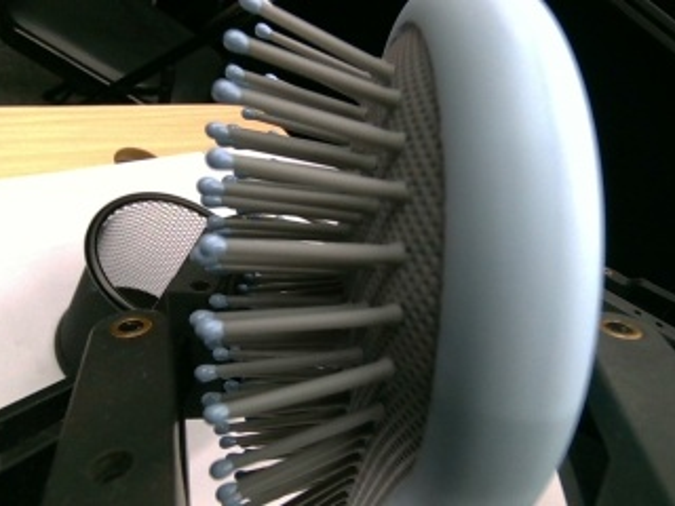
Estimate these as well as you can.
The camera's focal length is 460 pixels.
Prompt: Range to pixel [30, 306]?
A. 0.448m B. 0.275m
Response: B

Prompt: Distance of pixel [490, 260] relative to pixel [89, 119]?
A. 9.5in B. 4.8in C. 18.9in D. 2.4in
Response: C

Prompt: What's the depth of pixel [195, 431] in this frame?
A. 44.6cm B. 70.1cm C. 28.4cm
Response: C

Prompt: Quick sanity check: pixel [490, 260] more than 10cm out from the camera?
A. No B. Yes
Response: A

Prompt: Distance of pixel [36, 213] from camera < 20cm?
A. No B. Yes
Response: A

